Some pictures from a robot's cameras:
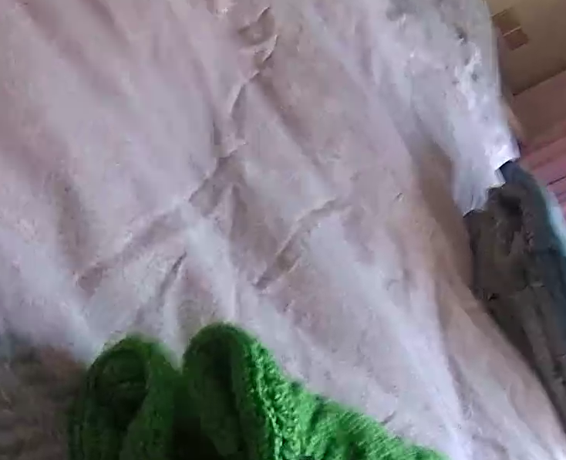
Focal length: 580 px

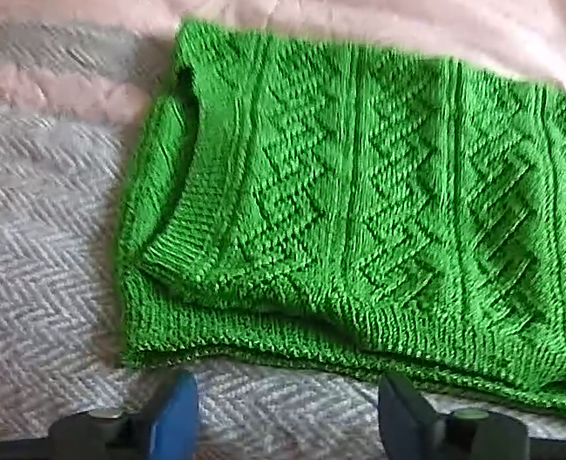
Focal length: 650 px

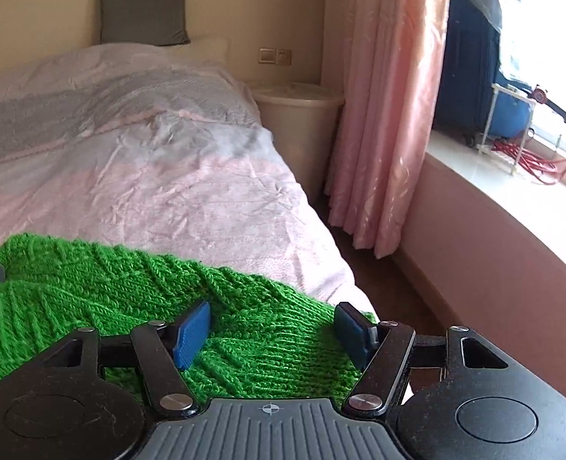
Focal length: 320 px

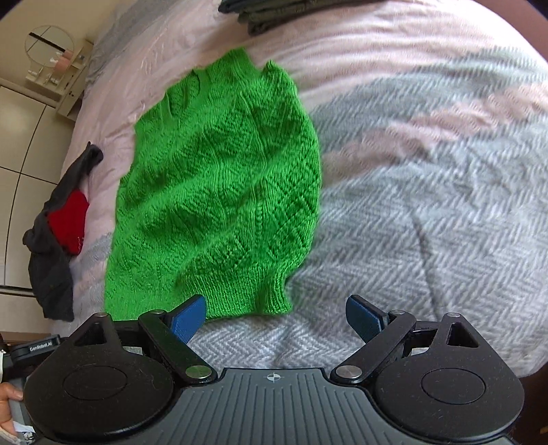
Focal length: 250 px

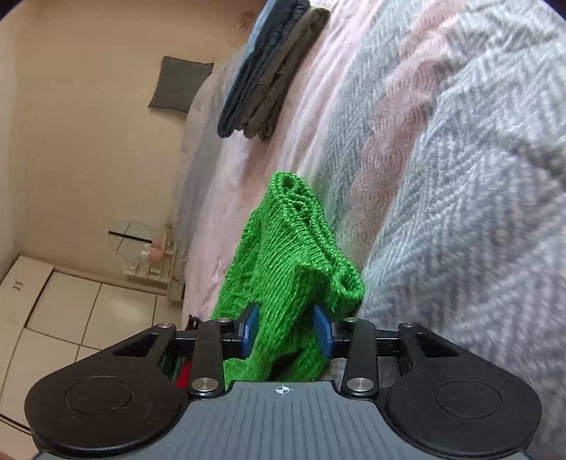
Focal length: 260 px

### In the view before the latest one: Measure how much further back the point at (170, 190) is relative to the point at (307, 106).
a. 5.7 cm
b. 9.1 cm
b

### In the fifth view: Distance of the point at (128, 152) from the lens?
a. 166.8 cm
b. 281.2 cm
a

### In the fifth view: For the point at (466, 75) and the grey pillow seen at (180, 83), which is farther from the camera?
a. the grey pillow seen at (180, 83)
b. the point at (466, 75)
a

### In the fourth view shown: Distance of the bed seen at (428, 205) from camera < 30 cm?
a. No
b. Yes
b

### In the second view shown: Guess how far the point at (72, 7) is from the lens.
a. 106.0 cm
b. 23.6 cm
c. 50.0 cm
c

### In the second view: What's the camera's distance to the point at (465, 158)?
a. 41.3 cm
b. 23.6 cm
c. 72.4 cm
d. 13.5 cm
a

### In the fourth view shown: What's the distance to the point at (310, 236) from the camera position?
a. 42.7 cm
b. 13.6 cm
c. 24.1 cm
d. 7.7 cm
c

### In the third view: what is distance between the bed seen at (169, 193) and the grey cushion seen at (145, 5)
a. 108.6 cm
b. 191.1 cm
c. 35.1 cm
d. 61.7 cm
a

